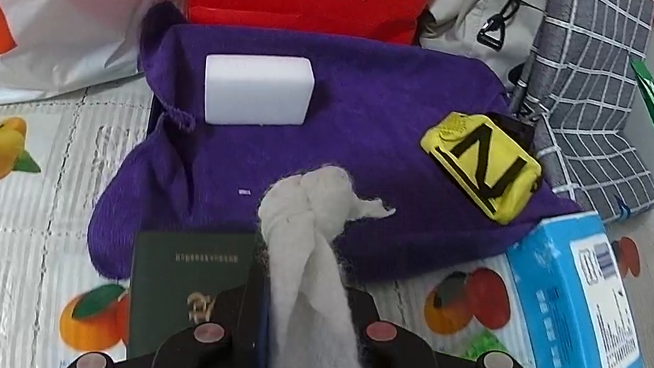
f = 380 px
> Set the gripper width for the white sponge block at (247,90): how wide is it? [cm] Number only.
5.5
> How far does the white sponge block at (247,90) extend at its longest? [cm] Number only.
7.9
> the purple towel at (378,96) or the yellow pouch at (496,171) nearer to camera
yellow pouch
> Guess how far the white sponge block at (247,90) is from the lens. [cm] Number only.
27.6
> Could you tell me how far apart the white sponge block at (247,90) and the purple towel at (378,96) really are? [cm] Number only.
14.0
